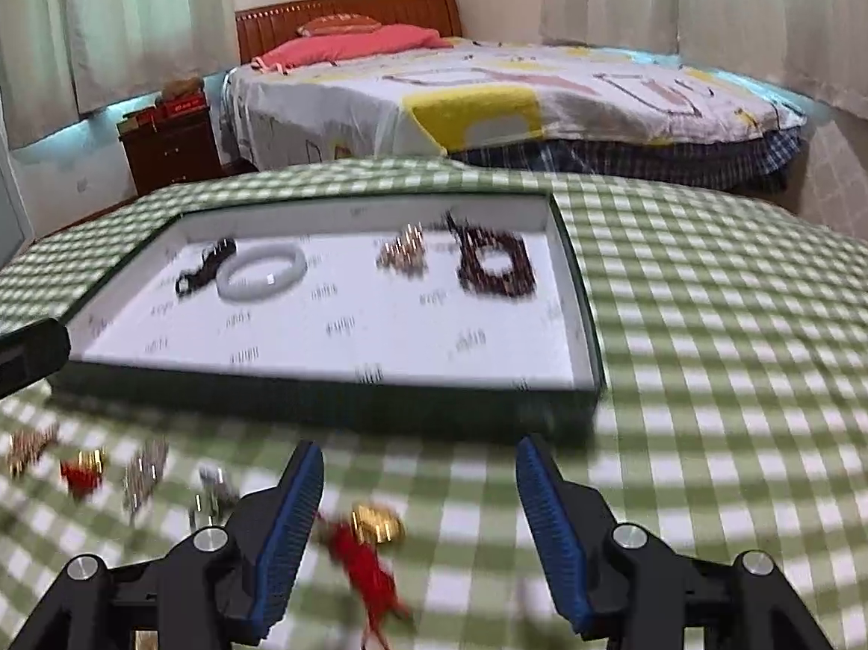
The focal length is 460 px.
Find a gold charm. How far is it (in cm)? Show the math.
Pixel: (376, 524)
Opposite edges: (351, 524), (403, 524)
Size in pixels = 403 - 351 = 52 px
Real size ≈ 1.9 cm
Depth = focal length · real size / size in pixels = 460 · 1.9 / 52 = 16.8 cm
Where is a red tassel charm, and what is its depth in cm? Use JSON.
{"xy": [355, 554], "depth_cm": 14.6}
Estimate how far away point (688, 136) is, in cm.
78.5
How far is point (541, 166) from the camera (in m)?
0.65
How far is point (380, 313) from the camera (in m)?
0.27
